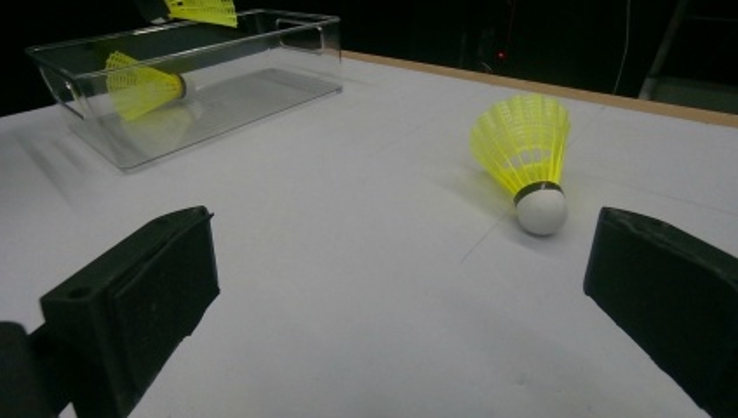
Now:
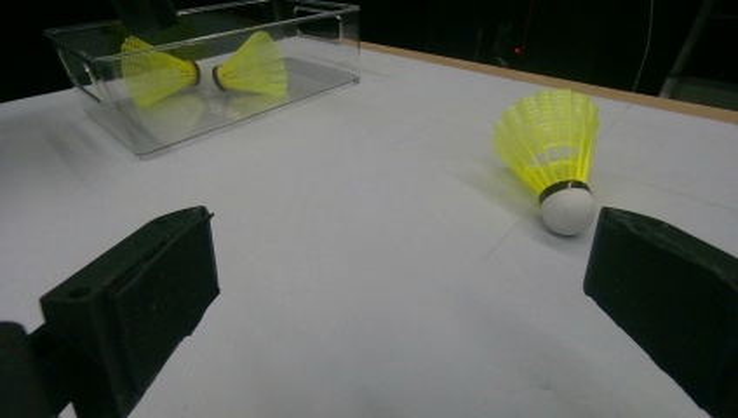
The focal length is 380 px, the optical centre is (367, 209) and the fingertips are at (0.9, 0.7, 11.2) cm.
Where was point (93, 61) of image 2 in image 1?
[74, 79]
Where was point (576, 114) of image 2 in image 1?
[547, 117]
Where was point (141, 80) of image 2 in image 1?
[127, 95]
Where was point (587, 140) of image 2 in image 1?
[558, 142]
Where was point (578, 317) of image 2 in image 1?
[554, 314]
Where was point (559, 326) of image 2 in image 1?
[536, 323]
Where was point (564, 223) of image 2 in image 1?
[538, 223]
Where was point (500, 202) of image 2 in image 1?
[478, 205]
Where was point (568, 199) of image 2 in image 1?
[541, 200]
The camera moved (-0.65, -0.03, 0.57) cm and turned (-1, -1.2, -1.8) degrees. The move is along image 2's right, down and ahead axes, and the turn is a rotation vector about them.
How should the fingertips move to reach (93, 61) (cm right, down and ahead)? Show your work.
Match in image 1: (74, 79)
Lens distortion: small
Without the rotation = (74, 79) rotated by (1, 1.2, 1.8) degrees = (89, 65)
Parallax in x = 89 - 93 = -4 px, too small to triangulate
Depth by eye ≈ 25.0 cm
Right of the camera ≈ -18.3 cm
Down from the camera ≈ -9.8 cm
From the fingertips = (right, down, depth) - fingertips = (-18.3, -9.8, 25.0) - (0.9, 0.7, 11.2) = (-19.2, -10.5, 13.8) cm
If I closed now, would that point be between the fingertips? no
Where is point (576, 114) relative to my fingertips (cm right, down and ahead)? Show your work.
Match in image 1: (547, 117)
Lens distortion: small, but the parallax is too slight for a reliable depth
Depth by eye ≈ 22.1 cm
Right of the camera ≈ 12.3 cm
Down from the camera ≈ -5.6 cm
From the fingertips = (right, down, depth) - fingertips = (12.3, -5.6, 22.1) - (0.9, 0.7, 11.2) = (11.4, -6.3, 10.9) cm
If I closed now, would that point be between the fingertips? no
